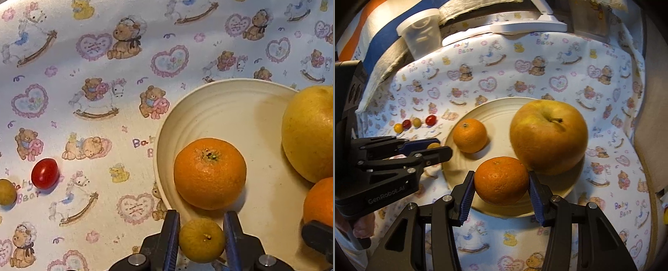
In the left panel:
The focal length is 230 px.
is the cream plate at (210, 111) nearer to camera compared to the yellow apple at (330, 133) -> no
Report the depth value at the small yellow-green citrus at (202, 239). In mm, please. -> 99
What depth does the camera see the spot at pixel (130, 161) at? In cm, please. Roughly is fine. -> 19
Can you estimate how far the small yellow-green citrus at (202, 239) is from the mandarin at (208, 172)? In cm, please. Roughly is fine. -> 5
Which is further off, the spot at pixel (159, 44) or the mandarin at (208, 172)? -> spot at pixel (159, 44)
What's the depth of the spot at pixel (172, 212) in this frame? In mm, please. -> 114
